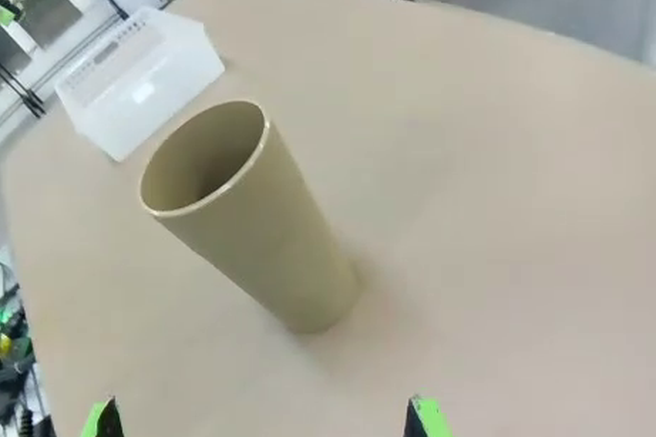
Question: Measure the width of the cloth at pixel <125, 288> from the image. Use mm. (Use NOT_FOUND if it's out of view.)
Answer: NOT_FOUND

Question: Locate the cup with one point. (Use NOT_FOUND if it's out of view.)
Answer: <244, 212>

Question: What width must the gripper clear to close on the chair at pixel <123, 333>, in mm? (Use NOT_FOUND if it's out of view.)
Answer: NOT_FOUND

